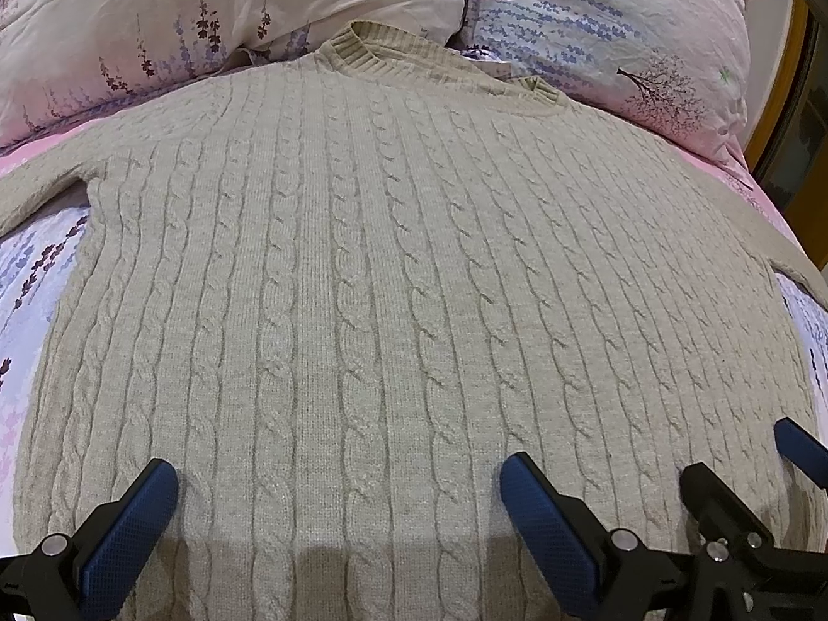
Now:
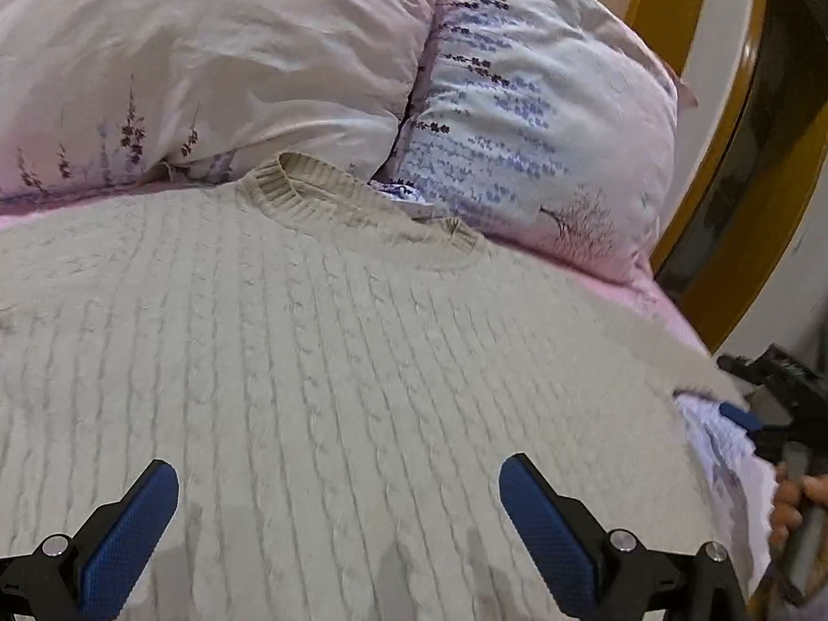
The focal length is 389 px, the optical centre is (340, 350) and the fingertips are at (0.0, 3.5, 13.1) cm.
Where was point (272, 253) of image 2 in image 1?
[354, 97]
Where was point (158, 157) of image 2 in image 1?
[237, 42]
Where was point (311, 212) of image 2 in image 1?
[390, 69]
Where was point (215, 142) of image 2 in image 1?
[288, 21]
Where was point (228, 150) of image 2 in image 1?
[302, 26]
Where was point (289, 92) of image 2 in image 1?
out of view
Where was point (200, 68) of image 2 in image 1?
out of view
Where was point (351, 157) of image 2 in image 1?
[421, 23]
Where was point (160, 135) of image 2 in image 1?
[234, 23]
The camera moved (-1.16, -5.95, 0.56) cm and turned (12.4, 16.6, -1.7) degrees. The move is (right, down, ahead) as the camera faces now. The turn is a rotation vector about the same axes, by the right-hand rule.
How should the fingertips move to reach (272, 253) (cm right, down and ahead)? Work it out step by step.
Match in image 1: (354, 97)
Lens distortion: too large to triangulate
Depth ≈ 25.0 cm
Right of the camera ≈ -4.5 cm
Down from the camera ≈ -6.4 cm
Offset = (right, down, depth) - fingertips = (-4.5, -6.4, 25.0) - (0.0, 3.5, 13.1) = (-4.5, -9.9, 11.9) cm
Between the fingers? no
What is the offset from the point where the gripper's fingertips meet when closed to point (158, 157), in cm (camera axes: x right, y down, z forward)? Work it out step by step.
Match in image 1: (237, 42)
Lens distortion: too large to triangulate
Depth ≈ 25.7 cm
Right of the camera ≈ -14.4 cm
Down from the camera ≈ -15.3 cm
Offset = (right, down, depth) - fingertips = (-14.4, -15.3, 25.7) - (0.0, 3.5, 13.1) = (-14.4, -18.8, 12.6) cm
Between the fingers? no
